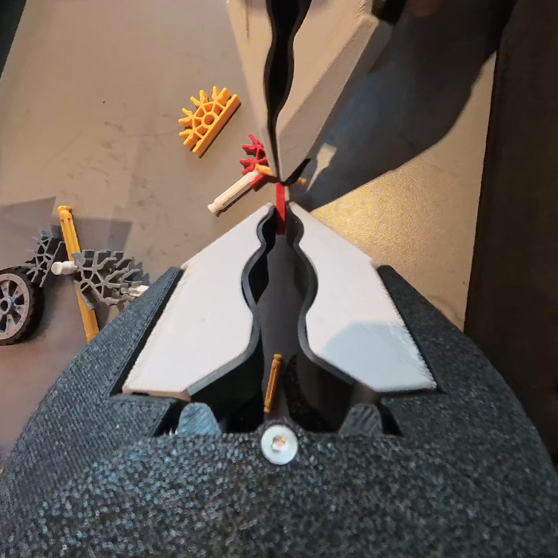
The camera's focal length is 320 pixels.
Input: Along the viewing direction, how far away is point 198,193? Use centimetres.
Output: About 17 cm
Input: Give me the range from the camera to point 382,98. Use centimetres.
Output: About 14 cm
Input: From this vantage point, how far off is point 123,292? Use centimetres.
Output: About 17 cm
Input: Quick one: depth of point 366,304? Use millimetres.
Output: About 84 mm
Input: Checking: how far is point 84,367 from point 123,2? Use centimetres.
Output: About 24 cm
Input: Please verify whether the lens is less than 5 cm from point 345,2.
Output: No
